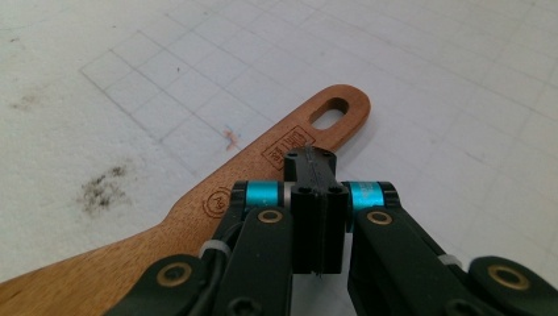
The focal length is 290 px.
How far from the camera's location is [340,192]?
74mm

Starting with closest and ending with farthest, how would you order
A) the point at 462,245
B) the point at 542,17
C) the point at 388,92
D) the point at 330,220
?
the point at 330,220
the point at 462,245
the point at 388,92
the point at 542,17

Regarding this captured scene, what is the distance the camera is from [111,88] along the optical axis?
0.15 meters

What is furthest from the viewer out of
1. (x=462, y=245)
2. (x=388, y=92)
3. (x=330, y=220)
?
(x=388, y=92)

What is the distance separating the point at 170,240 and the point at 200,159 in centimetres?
4.2

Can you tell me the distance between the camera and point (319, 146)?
104 millimetres

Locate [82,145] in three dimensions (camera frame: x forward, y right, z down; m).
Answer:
(0.130, -0.091, -0.006)

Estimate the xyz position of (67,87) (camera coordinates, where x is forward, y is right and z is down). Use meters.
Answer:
(0.149, -0.111, -0.037)

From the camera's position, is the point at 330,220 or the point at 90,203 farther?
the point at 90,203

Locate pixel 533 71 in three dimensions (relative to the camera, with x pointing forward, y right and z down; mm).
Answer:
(140, 126, -43)

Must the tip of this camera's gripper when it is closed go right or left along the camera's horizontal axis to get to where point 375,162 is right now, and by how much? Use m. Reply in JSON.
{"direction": "right", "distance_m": 0.031}

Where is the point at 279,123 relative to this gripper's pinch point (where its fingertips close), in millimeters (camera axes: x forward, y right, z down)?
(3, -9, -22)

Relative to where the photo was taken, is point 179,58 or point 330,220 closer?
point 330,220

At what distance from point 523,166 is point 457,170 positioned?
27mm

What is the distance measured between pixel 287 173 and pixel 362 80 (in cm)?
7.6

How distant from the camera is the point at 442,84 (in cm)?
13.8

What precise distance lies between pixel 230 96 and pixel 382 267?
10.9 centimetres

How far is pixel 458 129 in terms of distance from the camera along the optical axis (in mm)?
126

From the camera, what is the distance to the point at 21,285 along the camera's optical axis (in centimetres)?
8.6

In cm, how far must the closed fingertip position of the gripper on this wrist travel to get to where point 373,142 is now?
3.6

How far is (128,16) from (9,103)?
81 millimetres

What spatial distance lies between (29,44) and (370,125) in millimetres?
200

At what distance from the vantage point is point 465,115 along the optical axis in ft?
0.42

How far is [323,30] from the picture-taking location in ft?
0.53

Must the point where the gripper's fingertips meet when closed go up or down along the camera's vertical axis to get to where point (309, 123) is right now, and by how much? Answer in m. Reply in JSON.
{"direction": "up", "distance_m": 0.022}

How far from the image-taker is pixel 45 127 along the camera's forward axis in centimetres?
13.7

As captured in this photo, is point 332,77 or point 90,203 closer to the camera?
point 90,203
